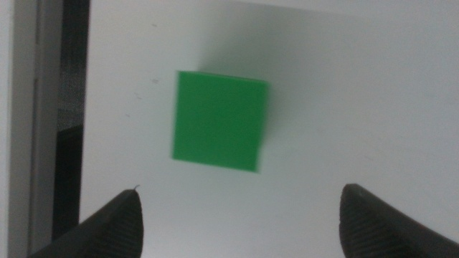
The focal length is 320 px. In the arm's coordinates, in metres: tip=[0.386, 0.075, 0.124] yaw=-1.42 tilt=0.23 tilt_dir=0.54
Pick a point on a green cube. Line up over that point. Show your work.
Green cube: pixel (220, 120)
Going straight down, the gripper lands at: (249, 159)
Error right in the picture ≈ -0.016 m
Error up in the picture ≈ 0.024 m
Picture right, in the arm's axes = (cos(yaw), sin(yaw)) = (cos(-1.42), sin(-1.42)) = (0.150, -0.989)
Picture up, in the arm's axes = (-sin(yaw), cos(yaw)) = (0.989, 0.150)
Move = error right * picture right + error up * picture up = -0.016 * (0.150, -0.989) + 0.024 * (0.989, 0.150) = (0.021, 0.019) m
Target = tip + move = (0.386, 0.075) + (0.021, 0.019) = (0.407, 0.094) m
Distance to move = sqrt(0.021^2 + 0.019^2) = 0.028 m
Already lined up (within 0.02 m)? 0.028 >= 0.02, so no
